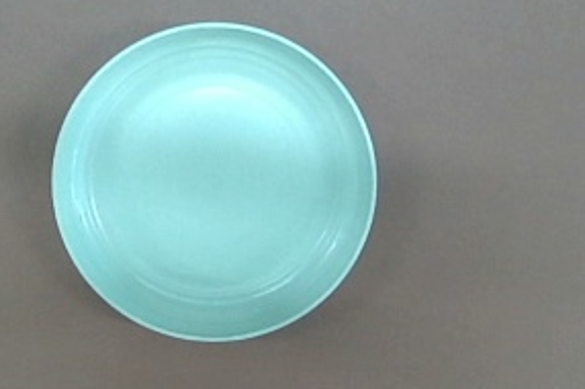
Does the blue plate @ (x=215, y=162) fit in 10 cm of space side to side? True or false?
false

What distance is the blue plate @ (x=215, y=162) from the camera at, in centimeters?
~50.2 cm

